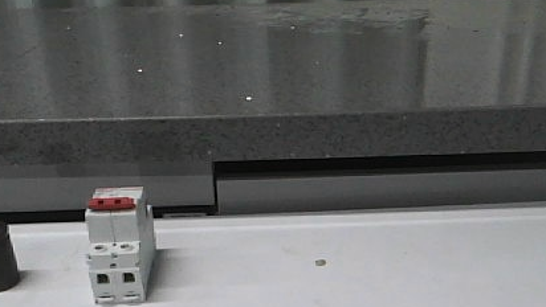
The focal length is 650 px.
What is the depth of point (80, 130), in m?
0.53
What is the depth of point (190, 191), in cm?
56.7
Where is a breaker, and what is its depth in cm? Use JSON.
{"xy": [118, 213], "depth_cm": 44.9}
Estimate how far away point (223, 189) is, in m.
0.58
